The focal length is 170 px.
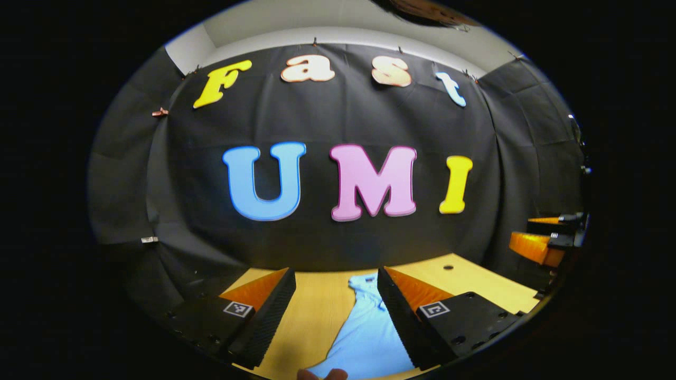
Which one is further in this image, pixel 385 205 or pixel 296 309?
pixel 385 205

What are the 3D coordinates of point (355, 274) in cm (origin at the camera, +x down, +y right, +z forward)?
(39.4, 7.8, 63.4)

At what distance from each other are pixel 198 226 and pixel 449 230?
1.196m

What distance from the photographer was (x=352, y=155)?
598 millimetres

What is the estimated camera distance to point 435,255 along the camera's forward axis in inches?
27.87

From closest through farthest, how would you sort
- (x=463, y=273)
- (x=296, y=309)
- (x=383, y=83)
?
(x=296, y=309)
(x=463, y=273)
(x=383, y=83)

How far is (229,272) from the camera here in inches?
24.02

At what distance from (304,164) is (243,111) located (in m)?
0.371

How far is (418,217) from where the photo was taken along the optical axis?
659 millimetres

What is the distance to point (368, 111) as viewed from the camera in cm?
59.0

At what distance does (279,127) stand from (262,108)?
12.7cm

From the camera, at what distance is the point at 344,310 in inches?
15.23

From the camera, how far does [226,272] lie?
60.2cm

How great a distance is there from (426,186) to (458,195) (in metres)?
0.188

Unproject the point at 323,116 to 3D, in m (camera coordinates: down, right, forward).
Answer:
(-0.325, -0.051, 0.574)

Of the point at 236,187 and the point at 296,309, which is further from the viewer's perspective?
the point at 236,187

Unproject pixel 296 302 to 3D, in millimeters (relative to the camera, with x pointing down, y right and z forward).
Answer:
(408, -134, 430)

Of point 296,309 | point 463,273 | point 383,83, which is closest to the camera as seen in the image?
point 296,309

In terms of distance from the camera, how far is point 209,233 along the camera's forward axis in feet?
1.890

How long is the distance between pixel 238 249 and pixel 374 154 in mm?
726

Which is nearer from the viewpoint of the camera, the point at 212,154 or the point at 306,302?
the point at 306,302

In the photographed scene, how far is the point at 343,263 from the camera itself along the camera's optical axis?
2.210 ft

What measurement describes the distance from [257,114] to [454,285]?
1036 millimetres
